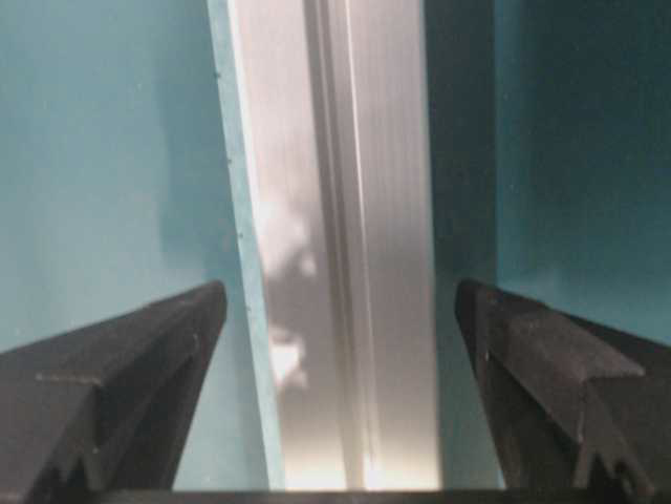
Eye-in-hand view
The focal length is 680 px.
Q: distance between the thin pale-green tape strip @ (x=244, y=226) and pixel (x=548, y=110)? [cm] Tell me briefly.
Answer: Between the thin pale-green tape strip @ (x=244, y=226) and pixel (x=548, y=110), the distance is 7.8 centimeters.
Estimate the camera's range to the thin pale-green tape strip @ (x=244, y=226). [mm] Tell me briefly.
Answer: Measured from the camera, the thin pale-green tape strip @ (x=244, y=226) is 169 millimeters away.
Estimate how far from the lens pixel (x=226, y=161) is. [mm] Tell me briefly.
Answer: Pixel (x=226, y=161) is at a depth of 165 millimeters.
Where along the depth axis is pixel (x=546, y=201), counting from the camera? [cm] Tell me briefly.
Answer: Pixel (x=546, y=201) has a depth from the camera of 16.6 centimeters.
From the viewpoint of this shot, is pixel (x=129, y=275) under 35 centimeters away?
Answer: Yes
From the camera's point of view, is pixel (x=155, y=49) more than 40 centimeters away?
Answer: No
